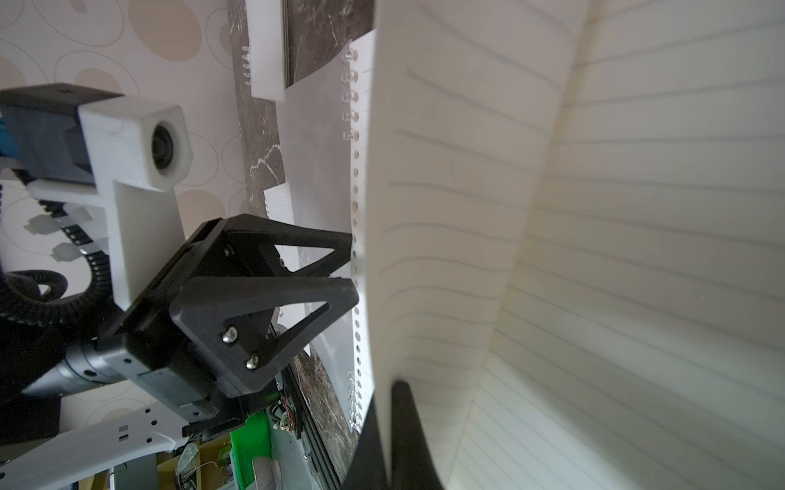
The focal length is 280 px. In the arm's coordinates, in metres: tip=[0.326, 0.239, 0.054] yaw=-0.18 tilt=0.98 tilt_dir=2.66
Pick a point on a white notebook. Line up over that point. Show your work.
White notebook: at (568, 264)
Going straight down, the gripper lands at: (422, 383)
Gap right in the image ≈ 0.033 m
Gap up in the image ≈ 0.047 m
Image right, in the arm's axes = (cos(yaw), sin(yaw)) = (cos(-0.18), sin(-0.18)) = (0.984, -0.179)
Image up, in the arm's axes = (-sin(yaw), cos(yaw)) = (0.179, 0.984)
Move = gap right · image right + gap up · image up = 0.033 · (0.984, -0.179) + 0.047 · (0.179, 0.984) = (0.041, 0.040) m
Target = tip + move = (0.326, 0.239) + (0.041, 0.040) = (0.367, 0.279) m
Distance to move = √(0.041² + 0.040²) = 0.057 m
Lined up before the move (within 0.02 m)? 0.057 ≥ 0.02, so no
